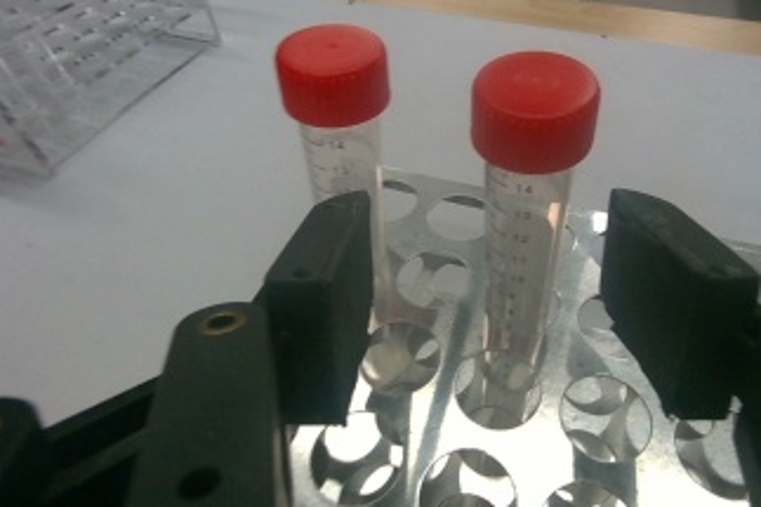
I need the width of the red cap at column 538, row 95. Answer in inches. About 0.8 in.
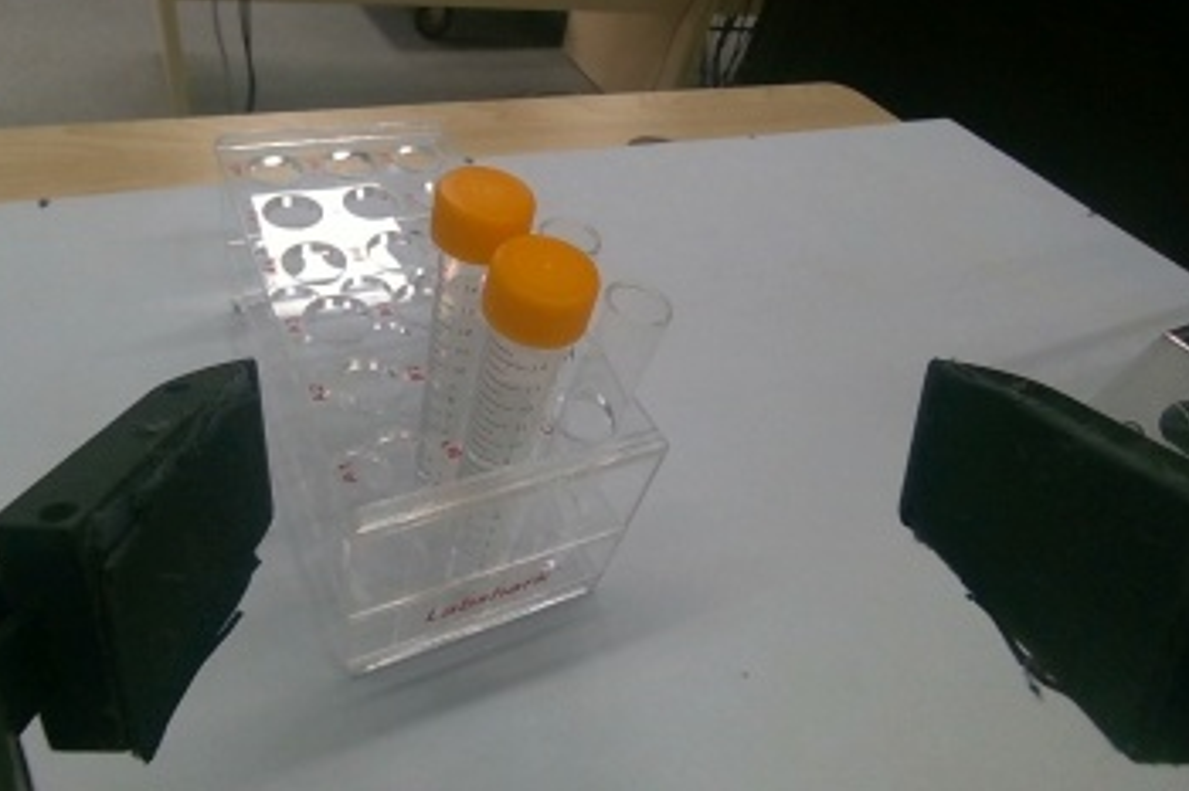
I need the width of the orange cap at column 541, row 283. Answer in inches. About 0.8 in.
